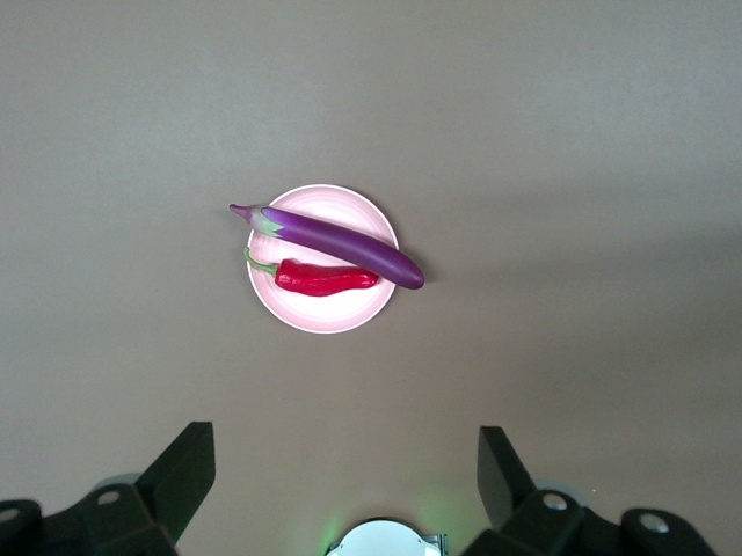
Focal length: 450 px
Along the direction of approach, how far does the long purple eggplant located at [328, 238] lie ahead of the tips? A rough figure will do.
Around 38 cm
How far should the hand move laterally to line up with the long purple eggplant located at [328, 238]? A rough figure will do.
Left by 5 cm
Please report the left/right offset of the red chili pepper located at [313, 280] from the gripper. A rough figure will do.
Left by 7 cm
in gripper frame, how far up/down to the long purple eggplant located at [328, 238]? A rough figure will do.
Up by 8 cm
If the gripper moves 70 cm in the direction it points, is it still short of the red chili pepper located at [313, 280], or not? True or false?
False
